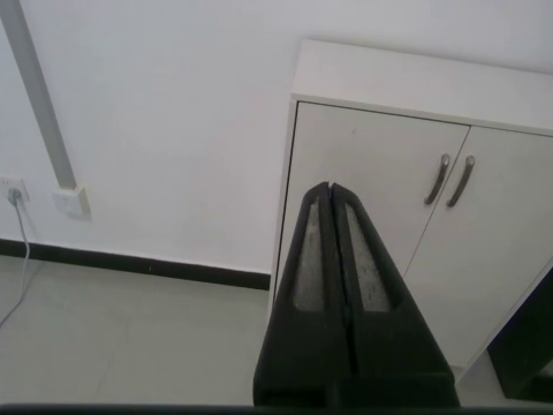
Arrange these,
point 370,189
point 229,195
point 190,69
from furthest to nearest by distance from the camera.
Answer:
point 229,195 > point 190,69 > point 370,189

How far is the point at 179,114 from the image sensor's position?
800mm

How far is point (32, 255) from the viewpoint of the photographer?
3.688 ft

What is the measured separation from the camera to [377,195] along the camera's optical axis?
55.3cm

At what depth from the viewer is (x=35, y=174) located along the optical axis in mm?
945

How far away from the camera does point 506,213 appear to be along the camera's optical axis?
1.818 ft

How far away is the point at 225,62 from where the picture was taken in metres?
0.72

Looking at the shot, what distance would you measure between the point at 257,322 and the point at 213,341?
127 millimetres

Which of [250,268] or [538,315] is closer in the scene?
[538,315]

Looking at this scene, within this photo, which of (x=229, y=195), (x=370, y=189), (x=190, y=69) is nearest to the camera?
(x=370, y=189)

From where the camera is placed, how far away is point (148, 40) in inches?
28.15

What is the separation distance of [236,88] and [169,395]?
0.70 m

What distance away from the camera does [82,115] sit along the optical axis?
0.83m

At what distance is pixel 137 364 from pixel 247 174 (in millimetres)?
536

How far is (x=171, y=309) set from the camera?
1045 millimetres

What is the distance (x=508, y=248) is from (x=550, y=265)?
8.8 centimetres

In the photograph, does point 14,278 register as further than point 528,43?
Yes

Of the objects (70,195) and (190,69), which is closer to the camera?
(190,69)

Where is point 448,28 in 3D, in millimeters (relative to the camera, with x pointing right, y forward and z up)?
(303, 645, 316)

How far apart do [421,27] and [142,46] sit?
513 millimetres

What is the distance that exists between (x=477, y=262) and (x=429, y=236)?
110 mm

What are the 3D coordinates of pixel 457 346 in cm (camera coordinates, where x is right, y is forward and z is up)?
(39.0, 78.1, -30.0)

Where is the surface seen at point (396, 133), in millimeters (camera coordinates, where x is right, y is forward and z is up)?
(158, 488, 98)
